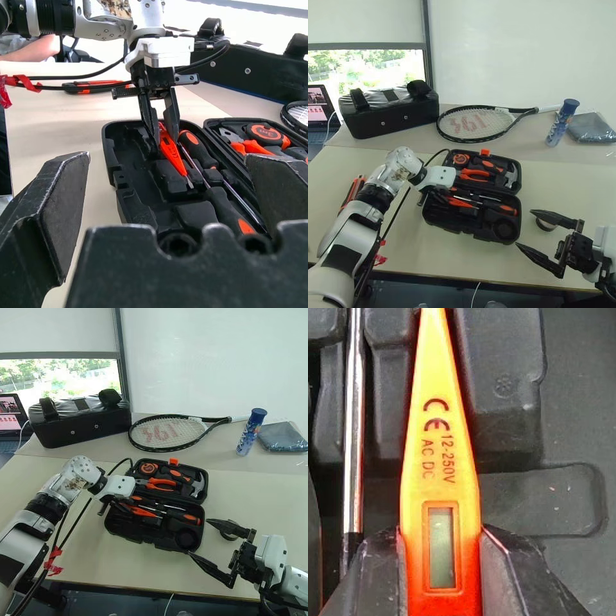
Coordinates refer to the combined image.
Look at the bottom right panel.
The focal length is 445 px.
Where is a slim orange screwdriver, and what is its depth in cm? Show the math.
Pixel: (440, 473)
Edges: (401, 539), (480, 536)
Size in the image = √((480 - 401)² + (539 - 536)²) = 79 px
True size ≈ 1.6 cm
Distance from the camera = focal length × true size / size in the image = 445 × 1.6 / 79 = 9.0 cm
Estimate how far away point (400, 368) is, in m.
0.104
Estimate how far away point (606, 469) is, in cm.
11.0
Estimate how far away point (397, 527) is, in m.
0.096
